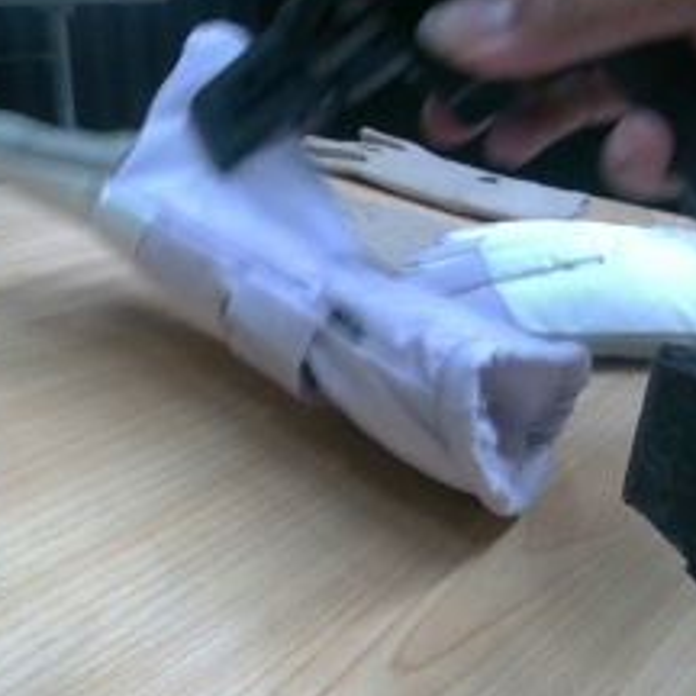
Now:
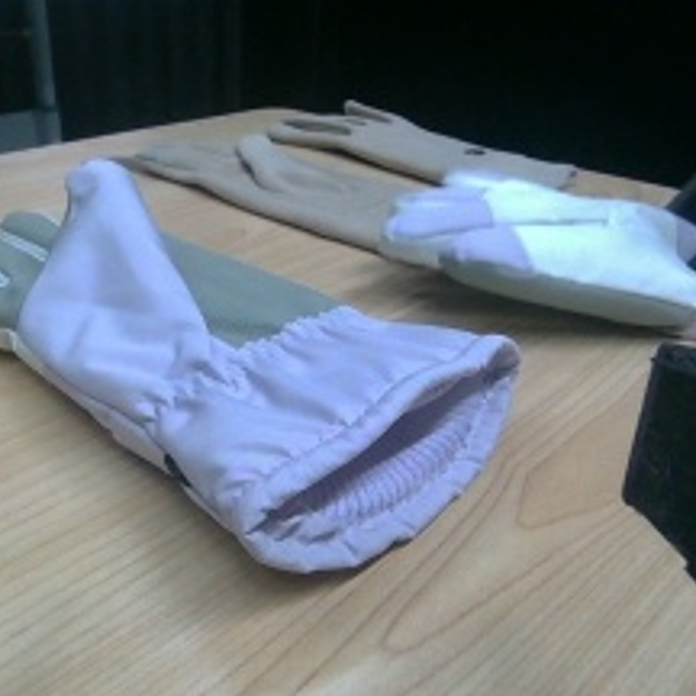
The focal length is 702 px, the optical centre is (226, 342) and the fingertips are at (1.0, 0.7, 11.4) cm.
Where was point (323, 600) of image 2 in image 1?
[340, 617]
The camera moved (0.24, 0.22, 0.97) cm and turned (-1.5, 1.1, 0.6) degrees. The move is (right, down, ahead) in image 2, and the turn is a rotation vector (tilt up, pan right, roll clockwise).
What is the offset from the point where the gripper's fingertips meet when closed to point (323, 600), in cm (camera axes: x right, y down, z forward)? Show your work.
In image 1: (340, 617)
Lens distortion: small
Without the rotation = (340, 617) rotated by (1.5, -1.1, -0.6) degrees = (328, 594)
Parallax in y = 594 - 600 = -6 px, too small to triangulate
Depth by eye ≈ 16.6 cm
Right of the camera = (x - centre x) * depth / focal length = (323 - 226) * 16.6 / 702 = 2.3 cm
Down from the camera = (y - centre y) * depth / focal length = (600 - 342) * 16.6 / 702 = 6.1 cm
Offset = (right, down, depth) - fingertips = (2.3, 6.1, 16.6) - (1.0, 0.7, 11.4) = (1.3, 5.4, 5.2) cm
Between the fingers? no
